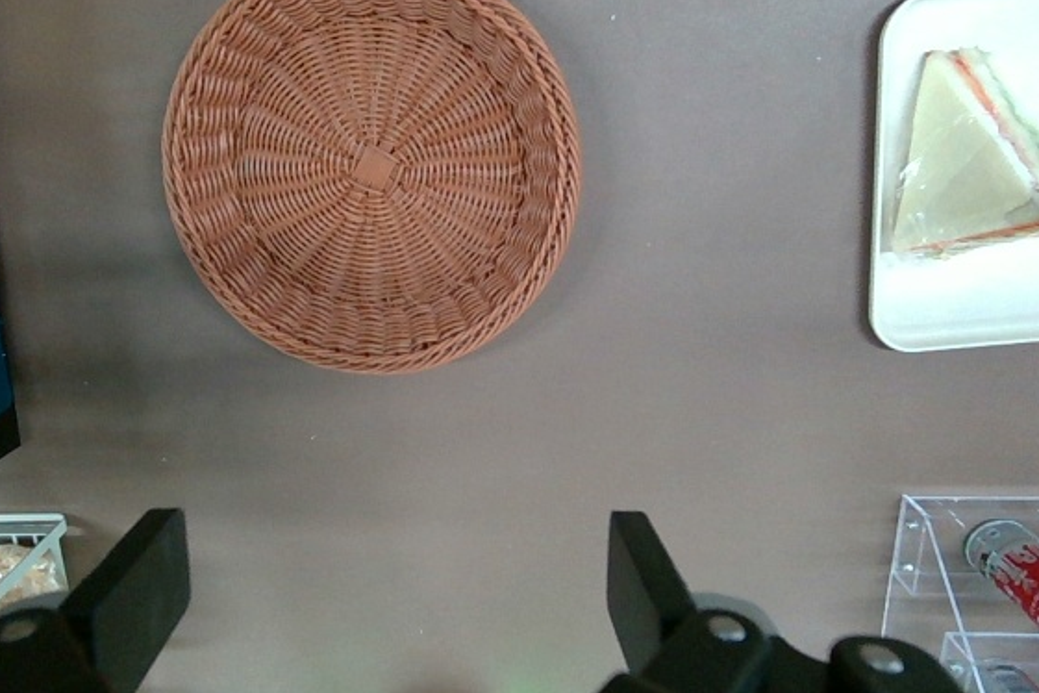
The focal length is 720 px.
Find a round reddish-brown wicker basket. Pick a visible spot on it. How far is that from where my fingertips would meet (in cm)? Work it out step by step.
Where the fingertips would meet: pixel (403, 521), depth ≈ 16.3 cm
Round reddish-brown wicker basket: pixel (373, 158), depth ≈ 53.1 cm
Ahead = object depth - fingertip depth = 53.1 - 16.3 = 36.8 cm
Right of the fingertips ≈ -5.0 cm
Down from the fingertips ≈ -15.1 cm
Distance = √(ahead² + right² + down²) = √(36.8² + (-5.0)² + (-15.1)²) = 40.1 cm
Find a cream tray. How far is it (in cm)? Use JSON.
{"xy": [969, 308], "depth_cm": 55.2}
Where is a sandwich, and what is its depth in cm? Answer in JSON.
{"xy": [965, 154], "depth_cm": 48.6}
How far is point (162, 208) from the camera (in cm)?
56.6
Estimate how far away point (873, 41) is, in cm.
51.0
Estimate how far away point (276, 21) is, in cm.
49.6
